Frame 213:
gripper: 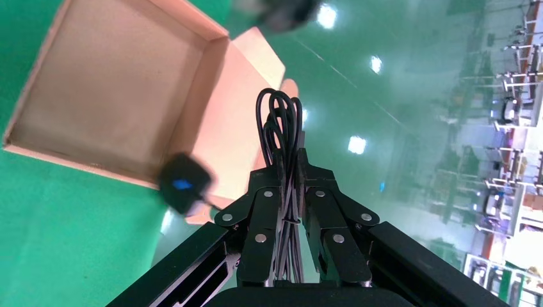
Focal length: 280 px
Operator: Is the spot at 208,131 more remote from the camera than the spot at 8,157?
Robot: yep
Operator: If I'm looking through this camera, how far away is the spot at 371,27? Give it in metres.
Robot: roughly 0.783 m
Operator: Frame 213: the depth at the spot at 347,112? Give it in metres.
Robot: roughly 0.744 m
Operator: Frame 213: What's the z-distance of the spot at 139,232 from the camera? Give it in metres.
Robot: roughly 0.404 m
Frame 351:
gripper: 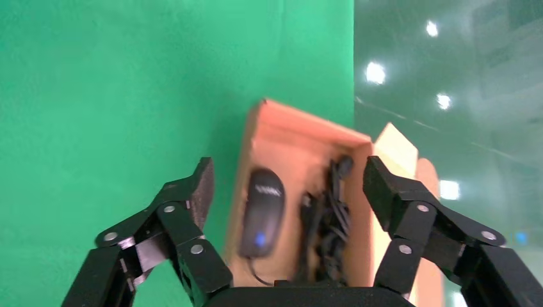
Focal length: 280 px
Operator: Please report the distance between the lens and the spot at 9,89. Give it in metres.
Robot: roughly 0.256 m
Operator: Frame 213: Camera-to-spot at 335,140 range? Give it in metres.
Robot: roughly 0.721 m
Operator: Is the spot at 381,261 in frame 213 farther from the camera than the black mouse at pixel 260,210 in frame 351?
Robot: nope
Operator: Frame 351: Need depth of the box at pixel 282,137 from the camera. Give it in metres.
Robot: roughly 0.386 m
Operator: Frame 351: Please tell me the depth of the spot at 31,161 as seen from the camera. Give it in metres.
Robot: roughly 0.253 m
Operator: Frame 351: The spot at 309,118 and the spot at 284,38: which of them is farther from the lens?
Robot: the spot at 284,38
